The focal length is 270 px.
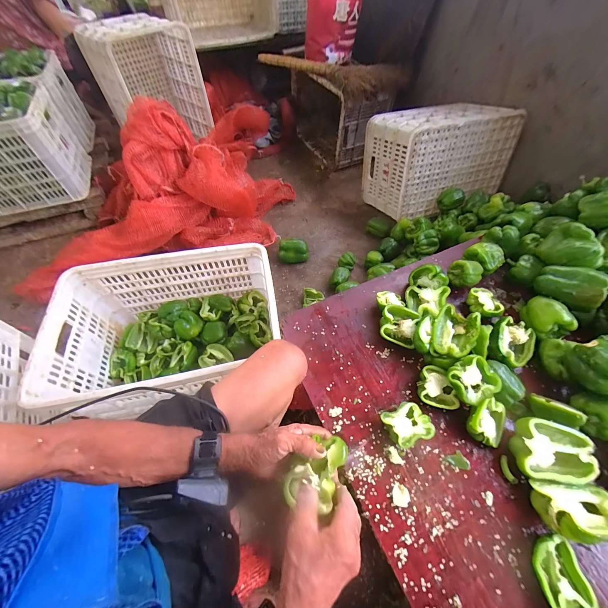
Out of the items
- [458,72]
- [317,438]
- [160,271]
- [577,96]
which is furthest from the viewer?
[458,72]

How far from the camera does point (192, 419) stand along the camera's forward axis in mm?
406

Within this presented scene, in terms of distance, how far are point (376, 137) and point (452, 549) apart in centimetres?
140.3

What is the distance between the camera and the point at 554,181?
3.372 feet

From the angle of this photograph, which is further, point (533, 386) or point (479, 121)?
point (479, 121)

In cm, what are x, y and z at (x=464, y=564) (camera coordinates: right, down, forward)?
(25.0, 40.7, 41.6)

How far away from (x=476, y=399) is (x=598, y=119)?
41.83 inches

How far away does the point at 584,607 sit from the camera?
371mm

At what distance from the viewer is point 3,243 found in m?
1.194

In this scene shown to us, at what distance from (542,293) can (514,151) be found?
889mm

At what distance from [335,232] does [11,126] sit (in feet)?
4.265

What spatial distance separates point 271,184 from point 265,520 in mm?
1769

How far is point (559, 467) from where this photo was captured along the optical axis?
0.462m

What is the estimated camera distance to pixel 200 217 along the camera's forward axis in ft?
4.243

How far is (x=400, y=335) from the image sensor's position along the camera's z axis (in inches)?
22.97

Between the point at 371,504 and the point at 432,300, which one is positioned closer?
the point at 371,504

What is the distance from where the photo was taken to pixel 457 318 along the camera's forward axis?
0.554 metres

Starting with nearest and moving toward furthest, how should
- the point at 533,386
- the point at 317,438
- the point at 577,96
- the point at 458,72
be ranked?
the point at 317,438 < the point at 533,386 < the point at 577,96 < the point at 458,72

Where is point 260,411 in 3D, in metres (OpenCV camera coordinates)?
(-0.072, 0.177, 0.439)

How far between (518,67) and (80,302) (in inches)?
65.58

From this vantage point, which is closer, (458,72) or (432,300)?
(432,300)

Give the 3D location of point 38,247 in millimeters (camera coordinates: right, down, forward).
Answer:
(-1235, -264, 1241)

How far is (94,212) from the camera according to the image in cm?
133.6
